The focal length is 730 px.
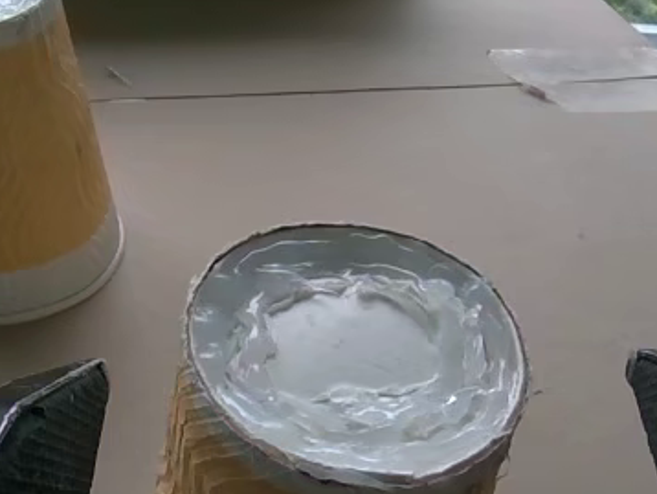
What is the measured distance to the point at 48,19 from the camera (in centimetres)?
18.0

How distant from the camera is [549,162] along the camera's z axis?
303 millimetres

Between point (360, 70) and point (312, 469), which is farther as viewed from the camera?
point (360, 70)

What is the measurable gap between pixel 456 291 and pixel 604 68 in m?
0.288

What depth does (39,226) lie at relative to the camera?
200mm

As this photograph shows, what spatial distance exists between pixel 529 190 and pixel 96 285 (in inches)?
6.53

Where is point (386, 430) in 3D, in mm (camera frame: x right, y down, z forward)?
(8, 27, 105)

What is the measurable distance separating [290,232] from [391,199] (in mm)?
141

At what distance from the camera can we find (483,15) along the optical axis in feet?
1.299

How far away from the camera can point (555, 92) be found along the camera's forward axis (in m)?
0.348

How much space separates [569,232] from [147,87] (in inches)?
6.93

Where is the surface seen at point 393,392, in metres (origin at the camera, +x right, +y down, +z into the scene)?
(0.010, 0.022, 0.111)

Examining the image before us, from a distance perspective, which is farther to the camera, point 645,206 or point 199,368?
point 645,206

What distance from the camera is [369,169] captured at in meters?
0.281

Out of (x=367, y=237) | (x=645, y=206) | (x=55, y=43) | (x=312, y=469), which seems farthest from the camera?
(x=645, y=206)

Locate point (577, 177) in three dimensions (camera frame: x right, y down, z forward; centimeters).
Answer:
(9.9, -2.8, 29.7)

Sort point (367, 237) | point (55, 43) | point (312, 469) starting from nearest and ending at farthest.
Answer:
point (312, 469) → point (367, 237) → point (55, 43)

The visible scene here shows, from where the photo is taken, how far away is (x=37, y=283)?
20.6 centimetres

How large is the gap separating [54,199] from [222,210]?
64mm

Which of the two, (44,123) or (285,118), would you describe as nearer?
(44,123)

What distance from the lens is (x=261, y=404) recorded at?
105mm

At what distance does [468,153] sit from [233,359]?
210mm

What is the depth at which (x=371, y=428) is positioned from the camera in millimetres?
105
